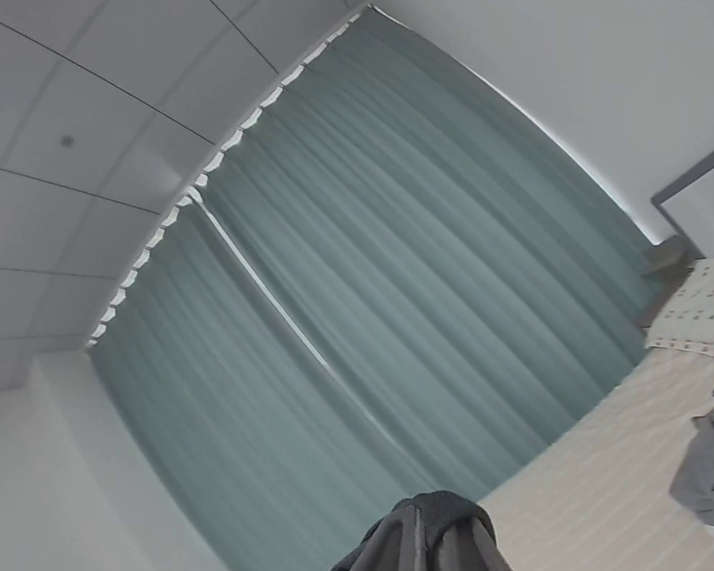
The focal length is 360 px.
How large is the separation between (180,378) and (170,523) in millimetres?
1041

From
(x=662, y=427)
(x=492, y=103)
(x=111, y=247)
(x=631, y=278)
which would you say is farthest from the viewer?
(x=111, y=247)

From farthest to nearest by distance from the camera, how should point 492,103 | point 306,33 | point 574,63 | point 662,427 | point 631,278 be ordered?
point 306,33
point 492,103
point 631,278
point 574,63
point 662,427

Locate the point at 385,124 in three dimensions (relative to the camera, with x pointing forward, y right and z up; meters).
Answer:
(2.005, 0.141, 0.915)

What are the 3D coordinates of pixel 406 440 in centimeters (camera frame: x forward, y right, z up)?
(181.1, 24.7, -81.9)

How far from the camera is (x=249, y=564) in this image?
2090 mm

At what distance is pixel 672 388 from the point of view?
83.8cm

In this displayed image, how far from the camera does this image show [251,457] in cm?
211.9

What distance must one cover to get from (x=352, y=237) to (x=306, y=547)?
1903 mm

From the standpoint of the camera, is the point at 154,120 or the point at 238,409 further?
the point at 238,409

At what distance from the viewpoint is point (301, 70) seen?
2247mm

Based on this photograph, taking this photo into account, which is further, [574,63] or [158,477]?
[158,477]

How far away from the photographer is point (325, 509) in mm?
1935

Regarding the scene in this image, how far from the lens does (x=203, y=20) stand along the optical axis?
161.6 cm

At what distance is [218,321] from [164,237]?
791 mm

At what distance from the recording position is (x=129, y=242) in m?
2.420

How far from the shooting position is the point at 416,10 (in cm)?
175.0

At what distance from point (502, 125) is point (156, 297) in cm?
247.3

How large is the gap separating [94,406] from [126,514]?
2.859 feet

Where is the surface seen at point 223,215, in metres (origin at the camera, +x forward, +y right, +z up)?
(2.324, -0.859, 0.452)

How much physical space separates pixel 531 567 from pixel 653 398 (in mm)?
661

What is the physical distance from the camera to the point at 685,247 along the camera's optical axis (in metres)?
1.178

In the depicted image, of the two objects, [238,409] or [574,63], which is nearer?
[574,63]
